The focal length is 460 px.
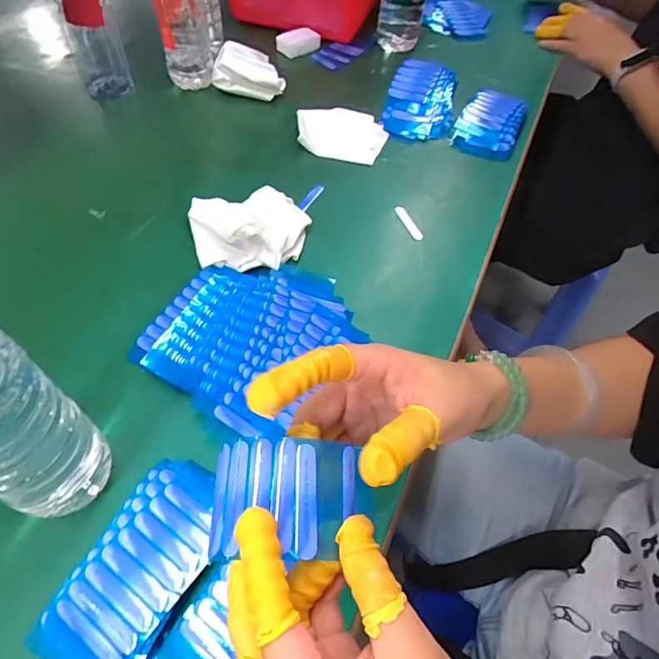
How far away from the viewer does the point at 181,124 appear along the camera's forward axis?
59.1cm

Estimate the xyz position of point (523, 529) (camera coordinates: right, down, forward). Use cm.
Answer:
(19.2, 19.8, 45.7)

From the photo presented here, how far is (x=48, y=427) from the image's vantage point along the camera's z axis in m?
0.259

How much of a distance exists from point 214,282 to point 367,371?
0.207 meters

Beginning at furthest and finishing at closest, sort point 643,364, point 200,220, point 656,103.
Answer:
point 656,103
point 200,220
point 643,364

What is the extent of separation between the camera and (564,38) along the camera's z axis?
0.797m

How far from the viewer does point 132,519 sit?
0.941 ft

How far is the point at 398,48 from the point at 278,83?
0.848 ft

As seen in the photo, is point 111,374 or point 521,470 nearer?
point 111,374

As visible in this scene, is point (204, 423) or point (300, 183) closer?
point (204, 423)

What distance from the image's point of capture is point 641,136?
75.0 centimetres

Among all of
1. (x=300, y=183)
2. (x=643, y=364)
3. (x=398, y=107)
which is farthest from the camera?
(x=398, y=107)

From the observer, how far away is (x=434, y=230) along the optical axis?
0.493 meters

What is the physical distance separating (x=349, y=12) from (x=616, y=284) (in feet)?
2.549

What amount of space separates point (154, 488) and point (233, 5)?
0.741 meters

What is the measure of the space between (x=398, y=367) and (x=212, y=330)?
17.9 centimetres

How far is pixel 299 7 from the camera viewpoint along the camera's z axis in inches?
29.42

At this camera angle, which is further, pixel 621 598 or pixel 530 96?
pixel 530 96

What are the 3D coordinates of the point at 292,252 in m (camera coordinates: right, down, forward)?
(-0.035, -0.074, 0.443)

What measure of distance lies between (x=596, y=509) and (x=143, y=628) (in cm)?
40.1

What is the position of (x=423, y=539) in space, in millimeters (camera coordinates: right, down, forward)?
(103, 230, 507)

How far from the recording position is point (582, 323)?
1.101 metres

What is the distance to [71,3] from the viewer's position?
0.512m
